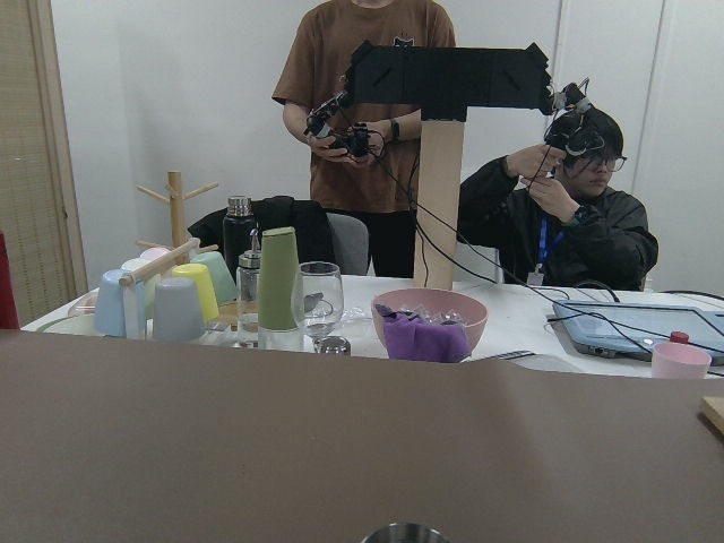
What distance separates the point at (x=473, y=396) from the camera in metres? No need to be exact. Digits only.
0.6
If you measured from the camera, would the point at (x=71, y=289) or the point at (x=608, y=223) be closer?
point at (x=608, y=223)
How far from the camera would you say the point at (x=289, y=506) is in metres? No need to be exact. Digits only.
0.4
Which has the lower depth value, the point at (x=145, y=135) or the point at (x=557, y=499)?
point at (x=557, y=499)
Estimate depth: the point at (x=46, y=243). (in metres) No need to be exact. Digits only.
1.8
